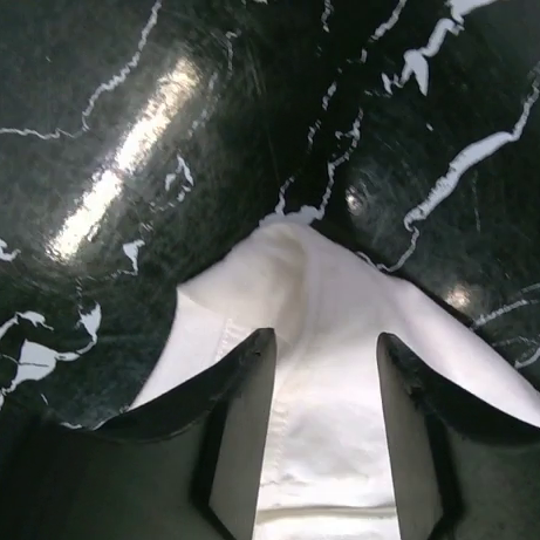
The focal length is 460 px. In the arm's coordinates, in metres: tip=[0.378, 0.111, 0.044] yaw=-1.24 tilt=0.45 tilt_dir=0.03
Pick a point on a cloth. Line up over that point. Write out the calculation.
Cloth: at (326, 503)
Where the gripper would land: (317, 308)
Offset right in the picture ~ 0.004 m
Offset up in the picture ~ -0.098 m
Picture right, in the arm's axes = (cos(yaw), sin(yaw)) = (cos(-1.24), sin(-1.24)) = (0.325, -0.946)
Picture up, in the arm's axes = (-sin(yaw), cos(yaw)) = (0.946, 0.325)
Move = offset right * picture right + offset up * picture up = 0.004 * (0.325, -0.946) + (-0.098) * (0.946, 0.325) = (-0.091, -0.036) m
Target = tip + move = (0.378, 0.111) + (-0.091, -0.036) = (0.287, 0.075) m
Distance to move = sqrt((-0.091)**2 + (-0.036)**2) = 0.098 m
Lined up before the move (within 0.02 m)? 0.098 >= 0.02, so no
